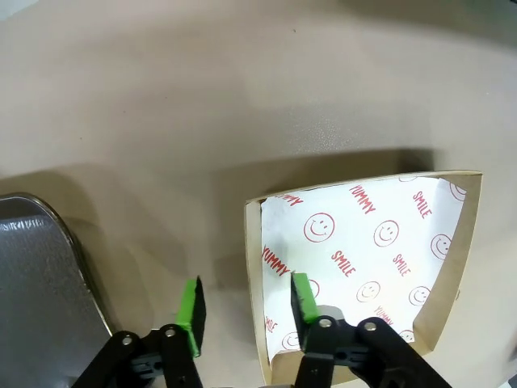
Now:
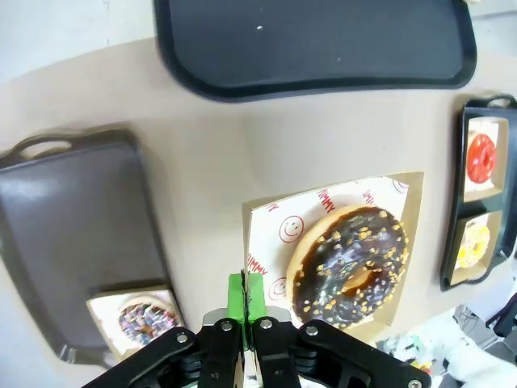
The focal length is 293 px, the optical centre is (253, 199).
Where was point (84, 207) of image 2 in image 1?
[16, 314]
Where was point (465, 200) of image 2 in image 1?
out of view
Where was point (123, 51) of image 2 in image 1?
[44, 13]
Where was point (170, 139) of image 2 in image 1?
[145, 213]
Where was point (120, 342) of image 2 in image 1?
out of view
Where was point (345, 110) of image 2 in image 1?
[492, 152]
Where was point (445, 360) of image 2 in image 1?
out of view
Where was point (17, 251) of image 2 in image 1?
out of view
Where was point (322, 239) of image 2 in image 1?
moved
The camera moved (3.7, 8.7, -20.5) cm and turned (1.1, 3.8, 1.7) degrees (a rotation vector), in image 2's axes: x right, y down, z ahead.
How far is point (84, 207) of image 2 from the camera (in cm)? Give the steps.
Same point in image 1: (16, 314)
Lens distortion: too large to triangulate
Depth by eye ≈ 35.2 cm
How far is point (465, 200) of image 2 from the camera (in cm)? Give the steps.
Same point in image 1: out of view, so can't triangulate
Depth by eye ≈ 42.8 cm
